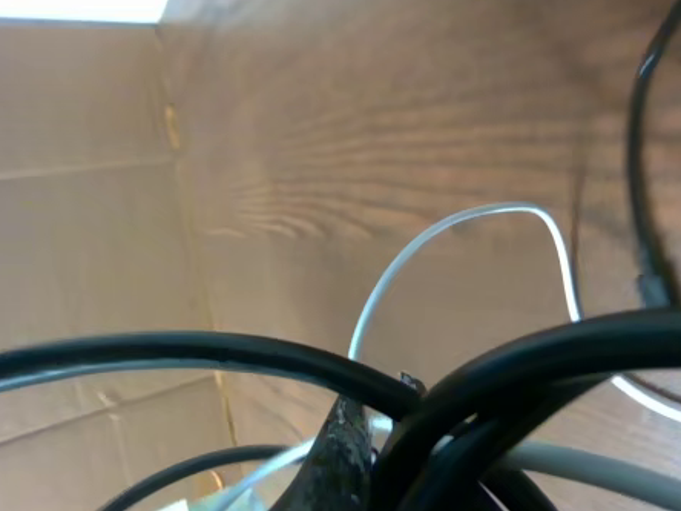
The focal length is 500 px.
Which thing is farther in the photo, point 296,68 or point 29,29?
point 29,29

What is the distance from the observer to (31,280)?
2.511ft

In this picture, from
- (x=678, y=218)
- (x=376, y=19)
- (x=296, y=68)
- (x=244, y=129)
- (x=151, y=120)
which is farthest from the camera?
(x=151, y=120)

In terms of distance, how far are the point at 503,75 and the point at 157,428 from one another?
0.84 metres

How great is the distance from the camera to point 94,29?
787mm

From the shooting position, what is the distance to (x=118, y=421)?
0.84m

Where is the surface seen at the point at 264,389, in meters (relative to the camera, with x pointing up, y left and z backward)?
(-0.177, 0.100, -0.670)

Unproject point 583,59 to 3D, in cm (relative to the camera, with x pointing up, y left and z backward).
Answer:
(7.5, -9.3, -18.3)

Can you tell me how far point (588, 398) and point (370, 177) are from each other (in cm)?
19.0

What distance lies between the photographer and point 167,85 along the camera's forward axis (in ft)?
2.69

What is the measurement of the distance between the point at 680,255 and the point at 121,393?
2.798ft

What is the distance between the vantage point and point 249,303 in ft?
2.14

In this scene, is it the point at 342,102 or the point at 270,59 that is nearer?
the point at 342,102

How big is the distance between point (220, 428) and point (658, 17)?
91.3 centimetres

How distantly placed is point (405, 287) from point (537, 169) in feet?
0.43

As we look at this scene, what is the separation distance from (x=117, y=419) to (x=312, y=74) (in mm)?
701

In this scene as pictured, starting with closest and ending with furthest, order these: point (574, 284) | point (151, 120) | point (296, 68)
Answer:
point (574, 284), point (296, 68), point (151, 120)

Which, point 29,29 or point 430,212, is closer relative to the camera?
point 430,212

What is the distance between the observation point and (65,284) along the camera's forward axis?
30.92 inches

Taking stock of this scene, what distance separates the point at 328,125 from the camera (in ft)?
1.21

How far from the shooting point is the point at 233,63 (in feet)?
1.73

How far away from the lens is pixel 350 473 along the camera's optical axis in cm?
6.6

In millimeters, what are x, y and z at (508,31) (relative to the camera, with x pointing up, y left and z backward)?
(97, -73, -211)
